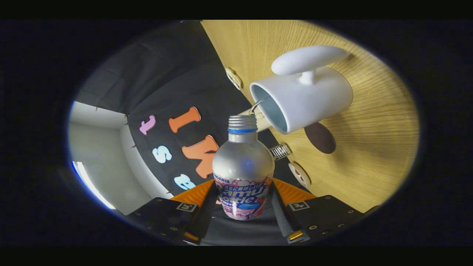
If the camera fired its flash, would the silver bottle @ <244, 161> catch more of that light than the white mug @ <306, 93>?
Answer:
No.
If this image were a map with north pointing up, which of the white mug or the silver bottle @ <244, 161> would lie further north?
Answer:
The white mug.
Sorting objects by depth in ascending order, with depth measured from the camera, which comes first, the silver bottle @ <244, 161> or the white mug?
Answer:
The white mug.
